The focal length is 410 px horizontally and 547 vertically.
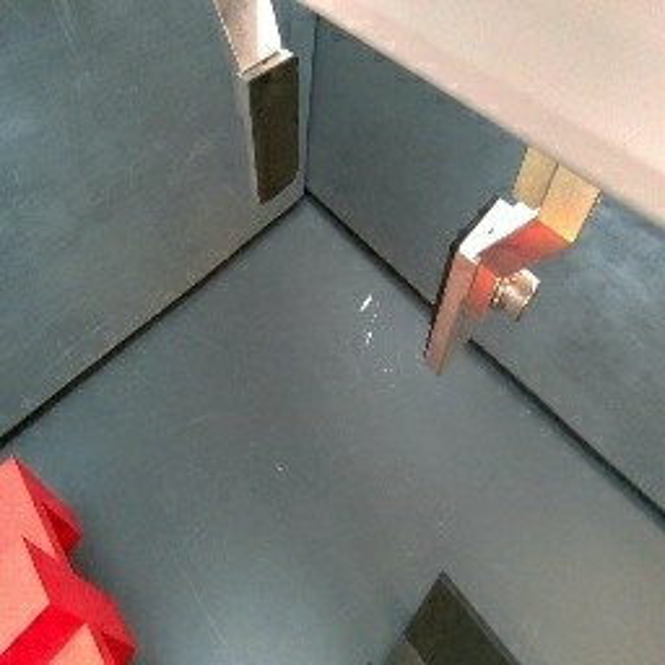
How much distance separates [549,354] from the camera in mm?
323

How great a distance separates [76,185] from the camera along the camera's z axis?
0.322 meters

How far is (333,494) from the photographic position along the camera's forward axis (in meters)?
0.294

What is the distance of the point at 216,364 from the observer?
13.58 inches

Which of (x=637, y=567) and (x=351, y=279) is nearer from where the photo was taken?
(x=637, y=567)

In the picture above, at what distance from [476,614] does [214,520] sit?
0.570 feet

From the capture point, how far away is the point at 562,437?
31.7 centimetres

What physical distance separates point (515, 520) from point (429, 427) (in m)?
0.077

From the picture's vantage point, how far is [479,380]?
34.1 cm

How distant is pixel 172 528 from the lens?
28.1cm

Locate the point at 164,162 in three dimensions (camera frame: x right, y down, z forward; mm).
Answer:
(-141, -114, 357)

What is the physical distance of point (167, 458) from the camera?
1.003 ft

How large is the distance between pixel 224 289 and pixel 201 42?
17.1cm

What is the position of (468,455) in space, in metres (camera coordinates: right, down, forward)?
(0.110, 0.069, 0.309)

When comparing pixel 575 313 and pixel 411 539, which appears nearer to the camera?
pixel 411 539

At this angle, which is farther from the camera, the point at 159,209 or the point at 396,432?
the point at 159,209

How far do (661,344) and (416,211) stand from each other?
194mm

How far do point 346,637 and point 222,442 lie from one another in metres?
0.136

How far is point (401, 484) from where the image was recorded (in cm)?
29.9

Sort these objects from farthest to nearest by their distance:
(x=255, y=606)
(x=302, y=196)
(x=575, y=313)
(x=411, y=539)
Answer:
(x=302, y=196) → (x=575, y=313) → (x=411, y=539) → (x=255, y=606)

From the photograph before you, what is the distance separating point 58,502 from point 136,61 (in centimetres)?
26.9

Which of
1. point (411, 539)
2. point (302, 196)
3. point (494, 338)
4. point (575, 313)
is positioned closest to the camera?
point (411, 539)

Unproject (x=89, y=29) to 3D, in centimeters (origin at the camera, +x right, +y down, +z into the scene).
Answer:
(-18.8, -18.3, 32.2)
